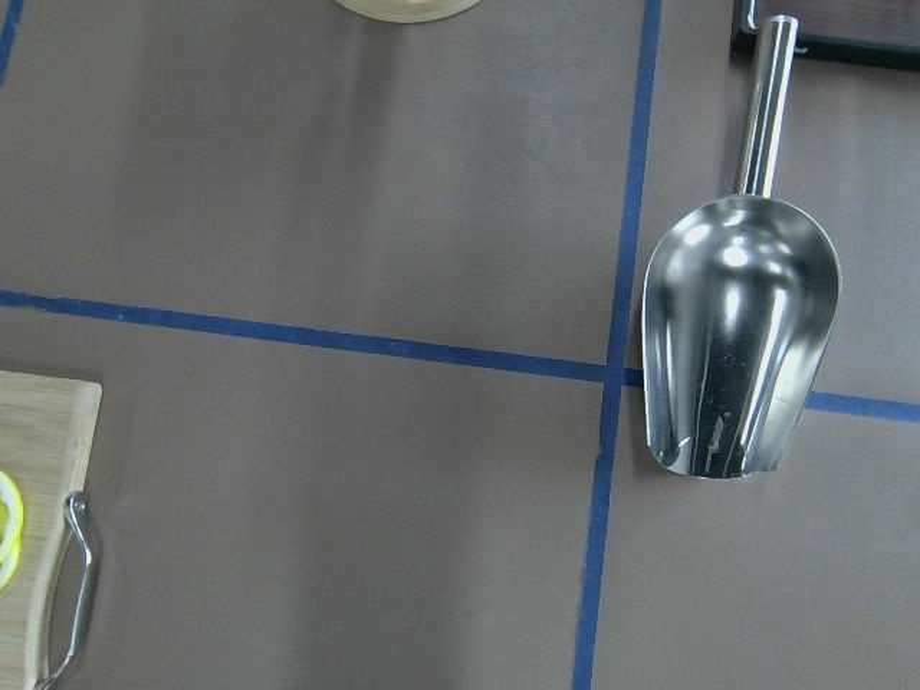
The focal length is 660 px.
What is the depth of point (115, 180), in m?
0.402
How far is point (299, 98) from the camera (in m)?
0.404
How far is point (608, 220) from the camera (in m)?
0.386
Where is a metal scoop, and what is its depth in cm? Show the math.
Position in the image: (742, 279)
Edge pixels: (671, 229), (838, 271)
Size in the image = √((838 − 671)² + (271 − 229)²) = 172 px
Real size ≈ 8.6 cm
Depth = focal length × real size ÷ size in the image = 660 × 8.6 ÷ 172 = 33.0 cm
